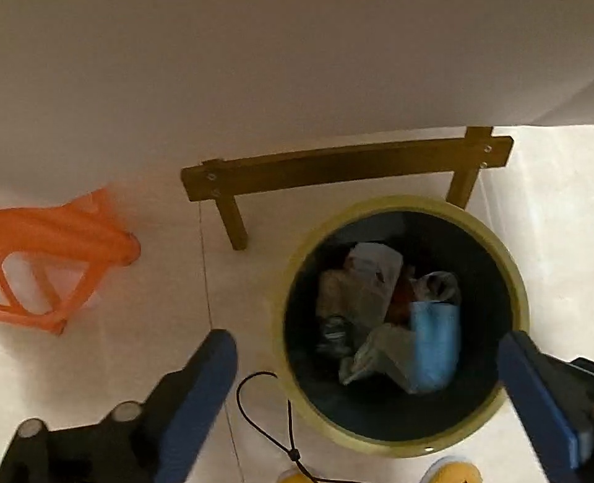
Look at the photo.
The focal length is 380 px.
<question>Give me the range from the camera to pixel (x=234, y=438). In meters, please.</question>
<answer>0.531</answer>
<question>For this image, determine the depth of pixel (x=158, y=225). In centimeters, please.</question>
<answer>59.3</answer>
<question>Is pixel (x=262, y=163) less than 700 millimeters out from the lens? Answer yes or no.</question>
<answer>Yes.</answer>
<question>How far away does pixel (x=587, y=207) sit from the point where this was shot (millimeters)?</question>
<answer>551</answer>
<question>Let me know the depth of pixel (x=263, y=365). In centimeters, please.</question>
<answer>54.7</answer>
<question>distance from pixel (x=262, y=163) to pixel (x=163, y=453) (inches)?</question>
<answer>14.7</answer>
